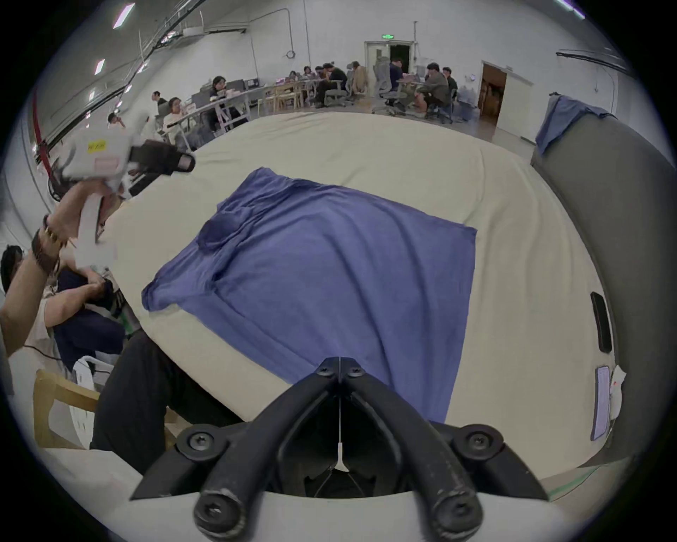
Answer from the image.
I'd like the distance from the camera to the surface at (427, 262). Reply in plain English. The surface at (427, 262) is at a depth of 308 millimeters.
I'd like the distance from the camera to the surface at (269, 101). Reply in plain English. The surface at (269, 101) is at a depth of 3819 millimeters.
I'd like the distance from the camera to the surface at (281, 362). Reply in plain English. The surface at (281, 362) is at a depth of 228 millimeters.
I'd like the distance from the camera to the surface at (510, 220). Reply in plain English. The surface at (510, 220) is at a depth of 375 millimeters.
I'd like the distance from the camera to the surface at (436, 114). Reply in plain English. The surface at (436, 114) is at a depth of 2940 millimeters.
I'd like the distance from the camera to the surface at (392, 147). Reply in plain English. The surface at (392, 147) is at a depth of 618 millimeters.
